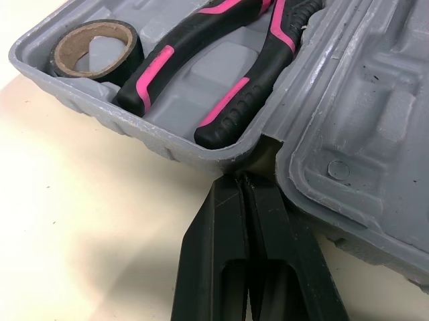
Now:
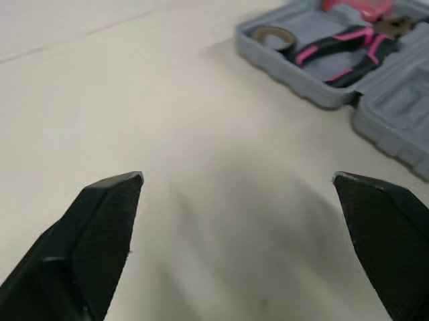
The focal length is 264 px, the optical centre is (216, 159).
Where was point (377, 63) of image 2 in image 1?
[291, 46]
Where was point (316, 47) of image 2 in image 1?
[171, 49]
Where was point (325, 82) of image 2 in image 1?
[197, 135]
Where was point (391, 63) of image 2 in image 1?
[318, 39]
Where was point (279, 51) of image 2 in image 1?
[105, 77]
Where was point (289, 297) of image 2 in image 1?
out of view
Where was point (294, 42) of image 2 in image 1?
[137, 43]
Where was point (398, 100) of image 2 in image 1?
[349, 120]
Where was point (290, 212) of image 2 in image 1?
out of view
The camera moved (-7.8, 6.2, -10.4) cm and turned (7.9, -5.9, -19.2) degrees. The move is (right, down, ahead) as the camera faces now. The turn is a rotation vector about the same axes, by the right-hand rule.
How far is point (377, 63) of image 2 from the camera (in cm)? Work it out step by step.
Match in image 1: (291, 46)
Lens distortion: small
Corrected for the turn = (291, 46) rotated by (-7.9, 5.9, 19.2) degrees = (345, 117)
Shift in y = 117 − 63 = 54 px
Pixels from centre = 117 − 159 = -42 px
Depth = (focal length × move down − pixels from centre × move ahead) / shift = (264 × 6.2 − (-42) × (-10.4)) / 54 = (1636.8 − 436.8) / 54 = 1200 / 54 = 22.2 cm
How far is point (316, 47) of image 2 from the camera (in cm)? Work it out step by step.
Match in image 1: (171, 49)
Lens distortion: small
Corrected for the turn = (171, 49) rotated by (-7.9, 5.9, 19.2) degrees = (230, 86)
Shift in x = 230 − 316 = -86 px
Pixels from centre = 230 − 216 = 14 px
Depth = (focal length × move right − pixels from centre × move ahead) / shift = (264 × (-7.8) − 14 × (-10.4)) / (-86) = (-2059.2 − (-145.6)) / (-86) = -1913.6 / (-86) = 22.3 cm
